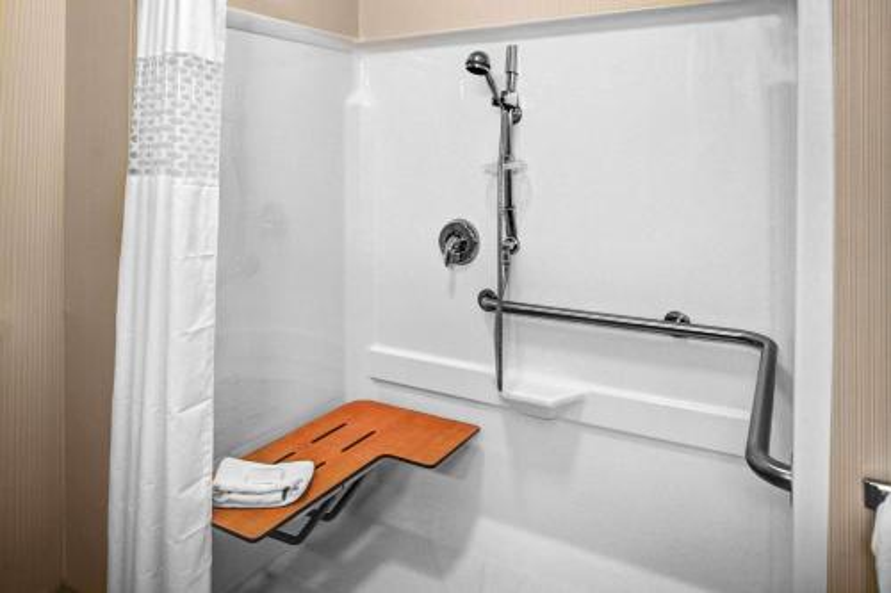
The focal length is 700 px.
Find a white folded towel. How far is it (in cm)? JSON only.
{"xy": [261, 483], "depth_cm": 180.4}
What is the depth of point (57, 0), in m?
1.941
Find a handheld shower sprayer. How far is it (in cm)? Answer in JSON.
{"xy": [503, 180], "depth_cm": 203.0}
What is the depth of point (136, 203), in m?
1.657
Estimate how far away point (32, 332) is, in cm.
197.1
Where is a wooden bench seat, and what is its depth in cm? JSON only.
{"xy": [346, 456], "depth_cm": 204.0}
